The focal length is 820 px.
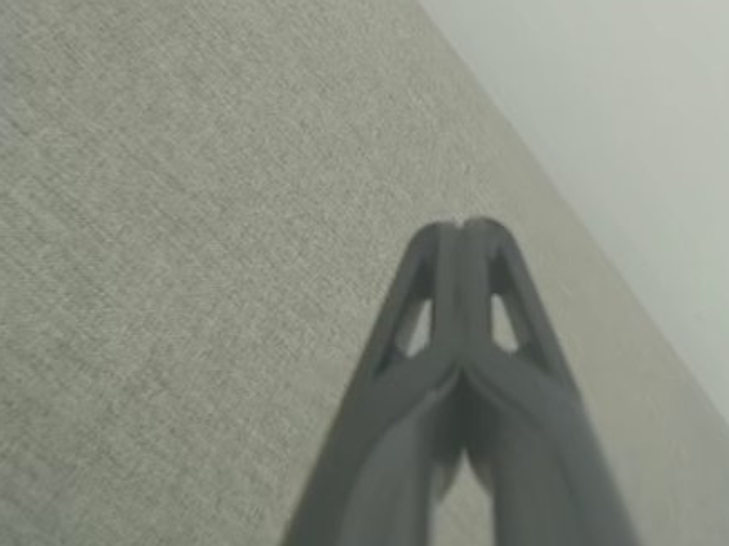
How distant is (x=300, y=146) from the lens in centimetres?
27.1

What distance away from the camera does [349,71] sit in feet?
1.019

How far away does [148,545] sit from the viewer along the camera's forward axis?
19.2cm

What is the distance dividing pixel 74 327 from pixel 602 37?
1.729ft

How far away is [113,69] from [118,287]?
6.1 cm

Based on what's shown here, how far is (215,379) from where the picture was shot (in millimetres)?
217

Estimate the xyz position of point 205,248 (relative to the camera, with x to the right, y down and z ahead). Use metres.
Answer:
(-0.041, -0.007, 0.228)

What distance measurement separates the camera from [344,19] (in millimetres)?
324

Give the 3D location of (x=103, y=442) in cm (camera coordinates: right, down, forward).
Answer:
(-5.5, 3.6, 19.2)

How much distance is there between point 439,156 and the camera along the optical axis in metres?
0.338

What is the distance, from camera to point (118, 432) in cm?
19.5

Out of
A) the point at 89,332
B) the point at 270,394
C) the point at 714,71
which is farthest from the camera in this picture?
the point at 714,71

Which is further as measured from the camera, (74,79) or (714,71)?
(714,71)

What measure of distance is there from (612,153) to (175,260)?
0.537 m

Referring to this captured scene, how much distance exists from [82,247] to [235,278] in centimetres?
4.3

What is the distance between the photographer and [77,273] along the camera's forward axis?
19.9 cm

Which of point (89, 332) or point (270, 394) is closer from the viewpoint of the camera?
point (89, 332)

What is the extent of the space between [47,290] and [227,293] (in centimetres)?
4.8

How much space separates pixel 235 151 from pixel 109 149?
0.134 feet

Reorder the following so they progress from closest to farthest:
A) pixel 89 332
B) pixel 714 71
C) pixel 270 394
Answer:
pixel 89 332
pixel 270 394
pixel 714 71

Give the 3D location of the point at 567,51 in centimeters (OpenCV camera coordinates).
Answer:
(16.2, -17.8, 63.1)

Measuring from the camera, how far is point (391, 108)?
32.3 cm
